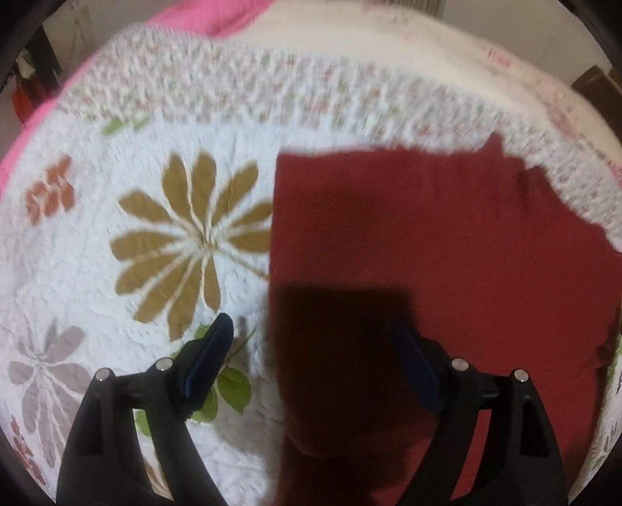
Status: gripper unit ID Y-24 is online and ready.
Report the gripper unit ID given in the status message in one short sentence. The gripper unit ID is Y-24.
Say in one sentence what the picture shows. The picture shows a dark red cloth item lying on a floral-patterned white cover, with a black two-fingered gripper above it.
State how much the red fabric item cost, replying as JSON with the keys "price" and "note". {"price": null, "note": "The price can't be told from the photo."}
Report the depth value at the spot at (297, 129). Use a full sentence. The camera's distance to the spot at (297, 129) comes out to 14.5 centimeters.
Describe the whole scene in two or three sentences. A dark red piece of fabric, possibly a garment, lies on a white quilted cover printed with flowers and leaves in brown, grey, red and green. Two black gripper fingers reach in from the bottom of the view, and a shadow falls across the red fabric. Some pink and cream fabric can be seen toward the top.
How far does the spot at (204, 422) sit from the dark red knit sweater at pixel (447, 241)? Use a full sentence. The straight-line distance between the dark red knit sweater at pixel (447, 241) and the spot at (204, 422) is 16.4 centimeters.
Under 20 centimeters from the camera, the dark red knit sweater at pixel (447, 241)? yes
